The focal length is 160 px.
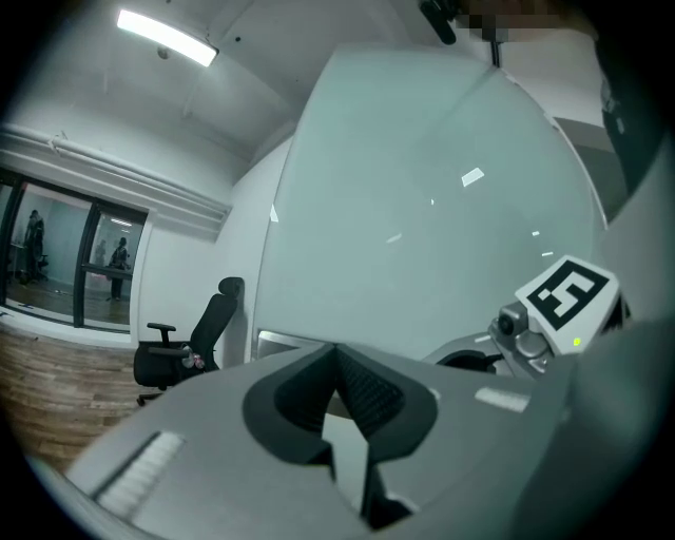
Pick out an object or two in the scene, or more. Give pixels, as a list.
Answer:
- pale glass [421, 243]

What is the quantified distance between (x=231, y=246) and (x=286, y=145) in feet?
3.691

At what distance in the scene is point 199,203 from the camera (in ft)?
5.009

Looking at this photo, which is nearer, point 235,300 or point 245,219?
point 235,300

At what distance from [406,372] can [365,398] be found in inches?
1.14

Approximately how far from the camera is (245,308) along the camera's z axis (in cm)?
104.0

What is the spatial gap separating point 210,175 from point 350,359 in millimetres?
2674

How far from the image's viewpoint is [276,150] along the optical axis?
1370mm

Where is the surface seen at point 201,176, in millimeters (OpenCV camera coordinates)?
(-1779, -1212, 1547)

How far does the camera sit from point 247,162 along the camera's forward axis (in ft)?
6.882

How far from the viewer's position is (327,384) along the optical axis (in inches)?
3.51

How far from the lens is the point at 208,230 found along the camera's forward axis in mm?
1761

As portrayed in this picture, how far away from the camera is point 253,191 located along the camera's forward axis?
141.8 cm

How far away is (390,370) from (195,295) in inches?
93.38

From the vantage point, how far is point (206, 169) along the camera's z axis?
62.23 inches

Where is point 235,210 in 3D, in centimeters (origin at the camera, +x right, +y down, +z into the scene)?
(-116.1, -66.6, 158.9)

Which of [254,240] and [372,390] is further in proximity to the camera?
[254,240]

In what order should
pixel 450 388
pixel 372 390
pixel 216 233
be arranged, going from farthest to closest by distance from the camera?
pixel 216 233, pixel 372 390, pixel 450 388
